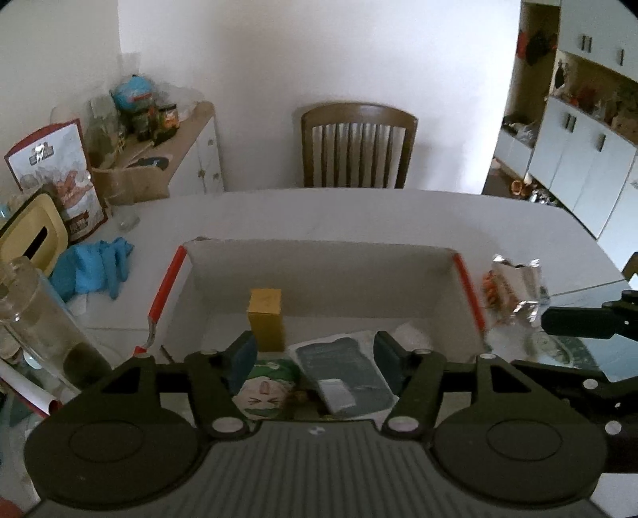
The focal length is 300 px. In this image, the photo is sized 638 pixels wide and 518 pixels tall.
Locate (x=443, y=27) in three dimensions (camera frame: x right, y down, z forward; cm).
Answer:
(49.4, -92.3, 79.9)

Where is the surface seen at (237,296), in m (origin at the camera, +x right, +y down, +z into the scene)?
(-0.086, 0.034, 0.320)

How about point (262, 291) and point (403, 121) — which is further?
point (403, 121)

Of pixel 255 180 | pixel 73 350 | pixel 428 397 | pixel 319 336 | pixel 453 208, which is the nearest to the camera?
pixel 428 397

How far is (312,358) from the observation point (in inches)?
9.81

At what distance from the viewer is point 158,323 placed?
0.710 ft

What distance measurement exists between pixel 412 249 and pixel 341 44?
3.195ft

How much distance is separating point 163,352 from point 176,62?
1069mm

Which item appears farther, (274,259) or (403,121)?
(403,121)

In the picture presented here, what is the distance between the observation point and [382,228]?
0.472 m

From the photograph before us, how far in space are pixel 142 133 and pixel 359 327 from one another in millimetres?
844

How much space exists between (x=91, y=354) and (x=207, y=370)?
0.239 metres

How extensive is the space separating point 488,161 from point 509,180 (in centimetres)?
151.6

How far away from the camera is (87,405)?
0.174ft

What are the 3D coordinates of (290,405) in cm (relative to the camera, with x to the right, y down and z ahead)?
(-2.2, 12.2, 24.0)

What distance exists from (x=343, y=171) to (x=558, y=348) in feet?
3.337

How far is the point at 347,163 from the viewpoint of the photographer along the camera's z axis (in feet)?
3.727

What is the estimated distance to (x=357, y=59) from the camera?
0.901 metres

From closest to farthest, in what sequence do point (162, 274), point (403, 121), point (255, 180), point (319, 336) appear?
point (319, 336) < point (162, 274) < point (403, 121) < point (255, 180)

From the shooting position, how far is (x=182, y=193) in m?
0.648

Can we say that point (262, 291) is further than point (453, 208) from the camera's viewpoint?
No

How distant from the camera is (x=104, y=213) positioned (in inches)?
18.95

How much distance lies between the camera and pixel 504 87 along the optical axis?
0.972m
